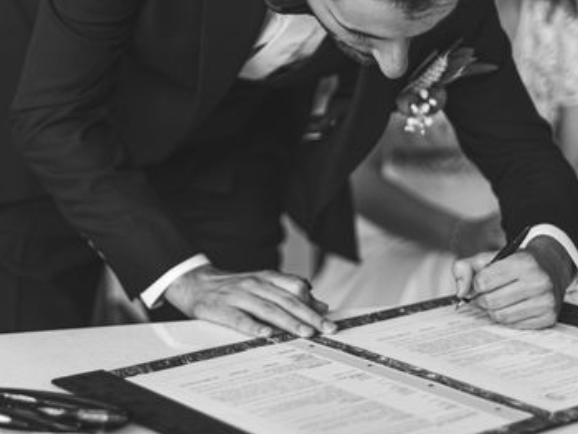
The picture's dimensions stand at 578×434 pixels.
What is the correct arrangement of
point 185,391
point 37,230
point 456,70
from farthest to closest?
point 37,230
point 456,70
point 185,391

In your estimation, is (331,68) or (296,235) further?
(296,235)

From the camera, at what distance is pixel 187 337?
4.60 feet

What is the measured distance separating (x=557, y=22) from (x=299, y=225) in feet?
1.89

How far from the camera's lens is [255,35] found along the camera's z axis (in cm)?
168

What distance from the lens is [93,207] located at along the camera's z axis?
167 centimetres

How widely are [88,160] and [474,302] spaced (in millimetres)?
474

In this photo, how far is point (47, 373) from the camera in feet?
4.23

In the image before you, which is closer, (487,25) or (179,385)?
(179,385)

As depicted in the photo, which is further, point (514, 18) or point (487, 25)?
point (514, 18)

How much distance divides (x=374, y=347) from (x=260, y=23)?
476 mm

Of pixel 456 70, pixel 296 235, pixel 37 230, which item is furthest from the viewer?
pixel 296 235

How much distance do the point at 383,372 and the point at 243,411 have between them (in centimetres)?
15

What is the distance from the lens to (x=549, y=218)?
1.66 meters

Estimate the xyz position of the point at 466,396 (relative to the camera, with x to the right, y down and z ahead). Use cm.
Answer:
(14, 14, 122)

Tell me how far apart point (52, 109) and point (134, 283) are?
224mm

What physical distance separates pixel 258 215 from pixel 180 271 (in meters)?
0.56

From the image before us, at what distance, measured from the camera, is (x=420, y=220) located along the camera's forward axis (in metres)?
2.39

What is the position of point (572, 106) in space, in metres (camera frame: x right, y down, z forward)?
(0.45, -0.17, 2.38)

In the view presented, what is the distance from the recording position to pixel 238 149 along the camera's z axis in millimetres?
2100

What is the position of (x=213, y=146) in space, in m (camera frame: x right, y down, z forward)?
(-0.10, -0.10, 2.06)

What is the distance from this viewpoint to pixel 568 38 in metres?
2.35

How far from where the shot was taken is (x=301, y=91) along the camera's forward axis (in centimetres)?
202
